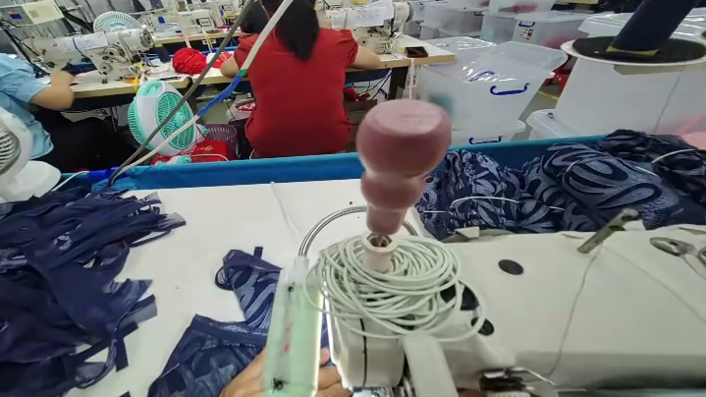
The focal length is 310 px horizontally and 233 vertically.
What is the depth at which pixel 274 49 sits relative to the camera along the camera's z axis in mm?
812

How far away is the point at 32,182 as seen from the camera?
1.533 feet

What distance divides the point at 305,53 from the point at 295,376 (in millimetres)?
925

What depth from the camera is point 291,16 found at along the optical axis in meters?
0.748

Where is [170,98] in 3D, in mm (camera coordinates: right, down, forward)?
(-663, -483, 976)

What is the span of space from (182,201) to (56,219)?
18.2 cm

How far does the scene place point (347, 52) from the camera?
88.4cm

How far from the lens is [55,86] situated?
805 millimetres

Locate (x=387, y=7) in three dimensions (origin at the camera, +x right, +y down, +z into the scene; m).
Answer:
(0.144, -0.987, 1.126)

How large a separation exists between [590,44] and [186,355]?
63.4 centimetres

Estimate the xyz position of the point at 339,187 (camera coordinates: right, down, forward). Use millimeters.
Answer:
(-25, -26, 559)

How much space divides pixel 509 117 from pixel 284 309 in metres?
1.734

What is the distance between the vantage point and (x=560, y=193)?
0.430 meters

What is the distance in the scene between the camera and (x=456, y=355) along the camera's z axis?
0.167 metres

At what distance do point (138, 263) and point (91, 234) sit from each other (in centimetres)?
8.9

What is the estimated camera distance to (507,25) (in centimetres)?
290.8

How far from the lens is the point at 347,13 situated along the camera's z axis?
111.9cm
